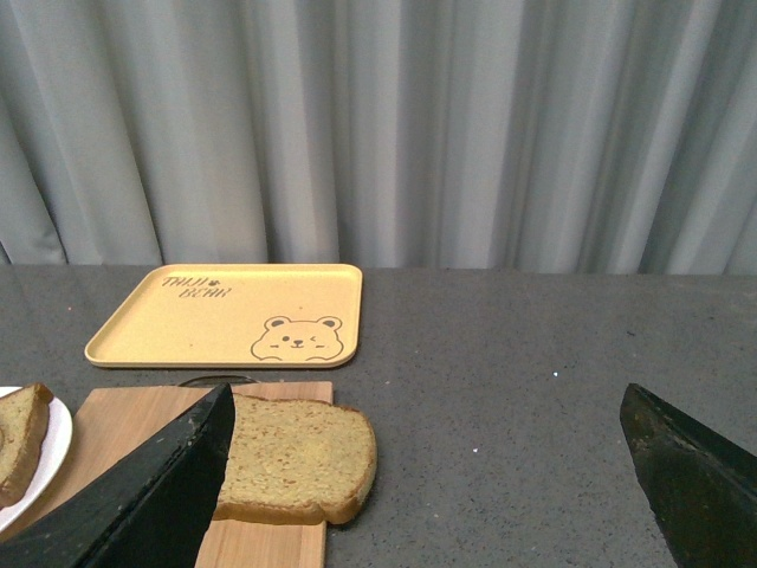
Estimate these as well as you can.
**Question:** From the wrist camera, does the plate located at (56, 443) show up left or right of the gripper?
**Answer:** Pretty sure it's left.

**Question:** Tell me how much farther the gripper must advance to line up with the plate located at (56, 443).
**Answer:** 7.8 in in the pointing direction.

